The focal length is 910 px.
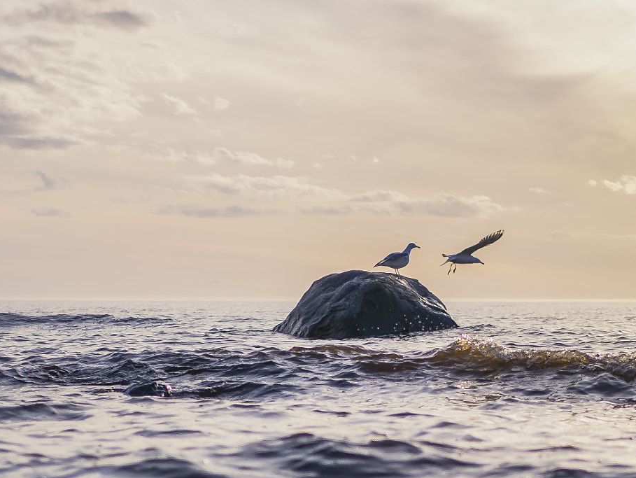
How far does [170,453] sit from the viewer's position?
713cm

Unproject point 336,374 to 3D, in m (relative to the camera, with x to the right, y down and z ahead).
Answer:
(0.28, 2.04, 13.46)

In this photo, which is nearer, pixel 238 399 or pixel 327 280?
pixel 238 399

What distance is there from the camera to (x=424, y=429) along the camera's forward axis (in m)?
8.32

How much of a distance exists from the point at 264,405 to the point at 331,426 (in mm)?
1986

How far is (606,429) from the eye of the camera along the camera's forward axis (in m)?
8.44

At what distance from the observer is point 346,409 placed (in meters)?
9.83

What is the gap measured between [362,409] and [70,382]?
5.24m

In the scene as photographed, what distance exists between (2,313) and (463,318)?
21326 mm

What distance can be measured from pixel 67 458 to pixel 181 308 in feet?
209

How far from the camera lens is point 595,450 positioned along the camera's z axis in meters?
7.23

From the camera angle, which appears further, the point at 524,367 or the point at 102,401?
the point at 524,367

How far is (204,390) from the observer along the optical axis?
11.9m

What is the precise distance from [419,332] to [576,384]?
904cm

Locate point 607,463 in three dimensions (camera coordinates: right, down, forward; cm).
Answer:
(218, 170, 665)

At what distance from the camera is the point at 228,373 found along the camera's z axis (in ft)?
45.0

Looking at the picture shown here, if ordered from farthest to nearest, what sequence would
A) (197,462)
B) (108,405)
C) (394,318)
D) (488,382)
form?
(394,318) → (488,382) → (108,405) → (197,462)

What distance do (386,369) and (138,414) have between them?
5.38m

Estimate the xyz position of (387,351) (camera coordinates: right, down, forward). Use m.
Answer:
(1.28, 2.10, 16.60)

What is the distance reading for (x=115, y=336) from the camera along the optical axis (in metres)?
24.3

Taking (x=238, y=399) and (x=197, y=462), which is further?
(x=238, y=399)

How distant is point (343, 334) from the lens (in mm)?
20381

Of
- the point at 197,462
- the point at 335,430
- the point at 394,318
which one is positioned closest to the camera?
the point at 197,462
